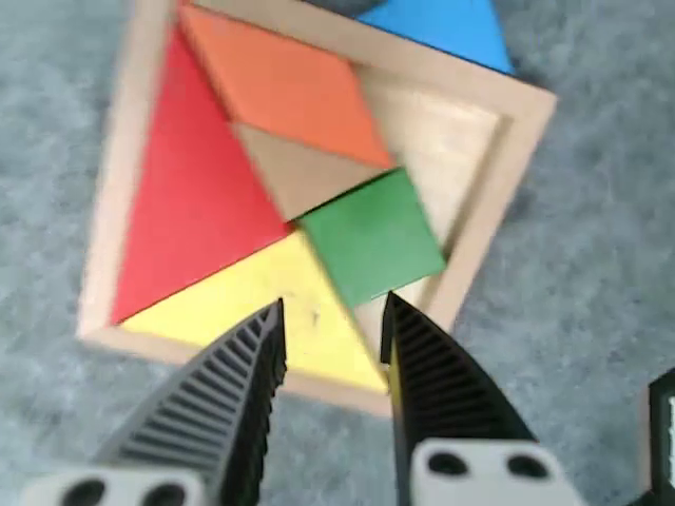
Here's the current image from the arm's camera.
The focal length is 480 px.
A straight line from the red triangle at (185, 201) to the wooden tray at (524, 129) would be 9.7 cm long.
The photo places the green square at (374, 237) at a depth of 14.4 cm.
From where the picture was taken, the red triangle at (185, 201) is about 14.1 cm away.
